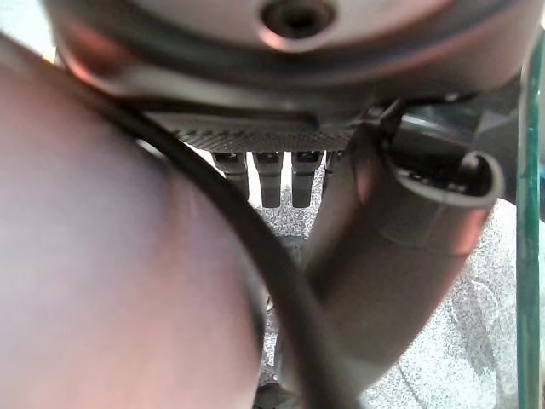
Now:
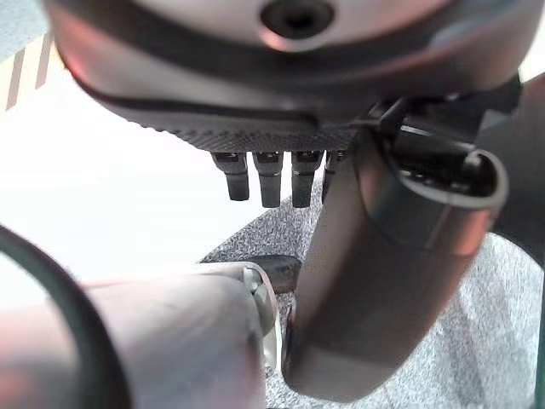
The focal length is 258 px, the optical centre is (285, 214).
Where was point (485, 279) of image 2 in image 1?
[490, 249]
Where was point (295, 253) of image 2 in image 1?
[301, 233]
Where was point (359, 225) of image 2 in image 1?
on the gripper
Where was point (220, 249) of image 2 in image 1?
hidden
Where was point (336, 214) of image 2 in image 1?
on the gripper
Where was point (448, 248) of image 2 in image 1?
on the gripper
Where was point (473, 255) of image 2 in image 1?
on the gripper
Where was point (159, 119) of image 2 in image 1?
on the gripper
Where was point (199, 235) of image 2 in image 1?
hidden
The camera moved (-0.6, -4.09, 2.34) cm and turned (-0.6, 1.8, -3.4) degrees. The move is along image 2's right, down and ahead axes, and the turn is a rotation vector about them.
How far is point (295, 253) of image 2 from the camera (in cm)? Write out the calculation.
Match in image 1: (301, 233)
Lens distortion: small
With the camera's turn undone = (301, 233) rotated by (0.6, -1.8, 3.4) degrees = (292, 231)
Parallax in y = 231 - 253 = -22 px
Pixels from centre = 231 - 214 = 17 px
Depth = (focal length * move down - pixels from centre * move ahead) / parallax = (258 * (-4.09) - 17 * 2.34) / (-22) = (-1055.22 - 39.78) / (-22) = -1095 / (-22) = 49.8 cm
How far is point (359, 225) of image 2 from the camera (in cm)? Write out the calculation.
Match in image 1: it moves with the camera, so can't triangulate
Estimated depth ~ 6.5 cm
